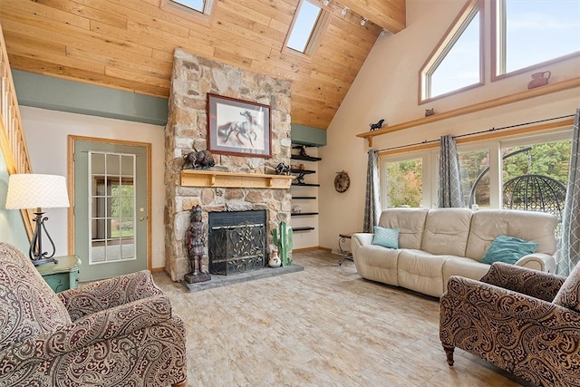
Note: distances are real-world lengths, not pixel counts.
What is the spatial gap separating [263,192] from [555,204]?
380cm

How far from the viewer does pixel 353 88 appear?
18.2 ft

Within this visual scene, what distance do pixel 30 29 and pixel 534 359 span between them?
5363 mm

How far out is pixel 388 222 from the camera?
4.28 metres

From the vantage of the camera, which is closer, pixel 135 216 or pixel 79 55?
pixel 79 55

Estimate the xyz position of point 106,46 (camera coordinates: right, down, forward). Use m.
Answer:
(-2.33, -1.87, 3.52)

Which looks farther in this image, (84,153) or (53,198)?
(84,153)

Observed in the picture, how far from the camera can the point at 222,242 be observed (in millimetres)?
4113

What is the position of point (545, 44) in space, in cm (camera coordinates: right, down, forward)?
(299, -174, 324)

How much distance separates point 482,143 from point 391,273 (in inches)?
84.3

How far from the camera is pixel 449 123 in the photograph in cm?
403

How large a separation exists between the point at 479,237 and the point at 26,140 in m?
5.80

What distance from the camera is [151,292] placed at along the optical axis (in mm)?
1815

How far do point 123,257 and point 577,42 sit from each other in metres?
6.36

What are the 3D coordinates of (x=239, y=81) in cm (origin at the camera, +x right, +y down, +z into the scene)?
(-81, -180, 444)

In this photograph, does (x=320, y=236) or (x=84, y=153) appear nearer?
(x=84, y=153)

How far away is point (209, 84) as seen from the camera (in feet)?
13.6

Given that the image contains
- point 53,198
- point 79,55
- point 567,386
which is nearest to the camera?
point 567,386

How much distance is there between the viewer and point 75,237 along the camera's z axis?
3.87m

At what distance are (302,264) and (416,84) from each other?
357 centimetres

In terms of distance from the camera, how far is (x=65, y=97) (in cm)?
361

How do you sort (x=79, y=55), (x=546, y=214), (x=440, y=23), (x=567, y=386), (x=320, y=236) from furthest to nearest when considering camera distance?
(x=320, y=236)
(x=440, y=23)
(x=79, y=55)
(x=546, y=214)
(x=567, y=386)

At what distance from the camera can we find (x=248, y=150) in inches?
177
